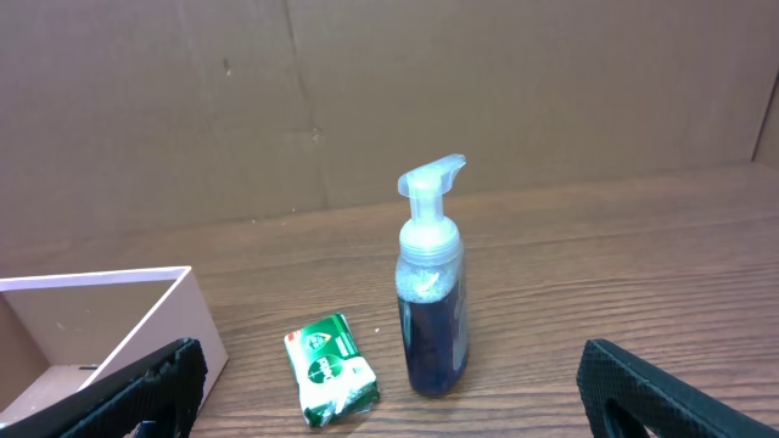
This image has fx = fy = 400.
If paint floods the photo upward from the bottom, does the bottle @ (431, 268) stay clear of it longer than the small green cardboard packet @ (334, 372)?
yes
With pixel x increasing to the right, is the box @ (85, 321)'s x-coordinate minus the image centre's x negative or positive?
negative
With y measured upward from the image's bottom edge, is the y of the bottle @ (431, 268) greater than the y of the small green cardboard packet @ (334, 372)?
yes
